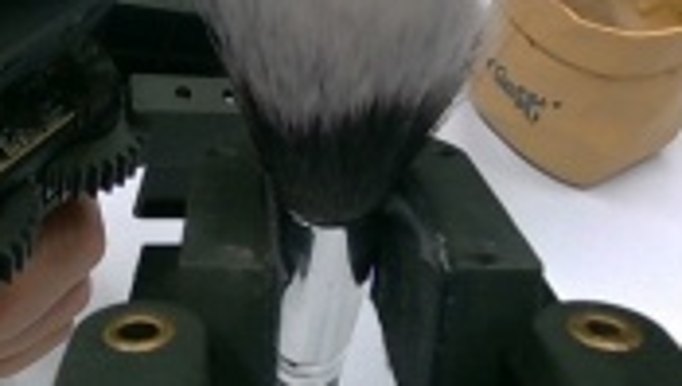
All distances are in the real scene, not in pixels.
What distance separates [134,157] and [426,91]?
9.6 centimetres

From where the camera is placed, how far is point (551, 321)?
75 millimetres

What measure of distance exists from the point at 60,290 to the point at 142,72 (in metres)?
0.054

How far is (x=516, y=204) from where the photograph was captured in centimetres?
33.1

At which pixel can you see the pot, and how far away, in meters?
(602, 44), 0.285 meters

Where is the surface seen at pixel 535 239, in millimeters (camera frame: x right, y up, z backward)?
(70, -17, -319)

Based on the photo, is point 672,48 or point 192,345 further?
point 672,48

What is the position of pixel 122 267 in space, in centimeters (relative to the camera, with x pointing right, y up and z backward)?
(-8.0, -2.7, -30.5)

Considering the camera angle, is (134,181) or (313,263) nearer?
(313,263)

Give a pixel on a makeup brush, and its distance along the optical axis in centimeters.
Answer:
(333, 56), 7.6 centimeters

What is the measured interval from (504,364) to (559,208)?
0.259 metres

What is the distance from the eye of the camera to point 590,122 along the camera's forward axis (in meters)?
0.311

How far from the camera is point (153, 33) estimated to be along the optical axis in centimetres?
17.4

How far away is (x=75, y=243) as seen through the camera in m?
0.188

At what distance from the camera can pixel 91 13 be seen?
0.136m

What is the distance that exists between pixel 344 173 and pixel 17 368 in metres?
0.158

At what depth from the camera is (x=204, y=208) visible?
8.6 centimetres

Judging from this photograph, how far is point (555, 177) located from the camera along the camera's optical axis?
13.38 inches

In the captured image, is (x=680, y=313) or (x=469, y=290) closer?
(x=469, y=290)
